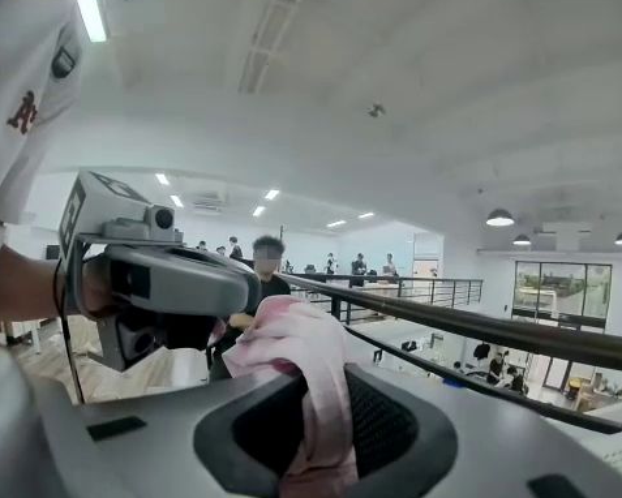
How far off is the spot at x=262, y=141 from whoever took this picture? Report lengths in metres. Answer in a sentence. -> It's roughly 2.53 metres from the lens.
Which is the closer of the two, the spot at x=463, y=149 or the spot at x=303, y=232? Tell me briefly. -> the spot at x=463, y=149
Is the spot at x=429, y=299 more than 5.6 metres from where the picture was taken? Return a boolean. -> False
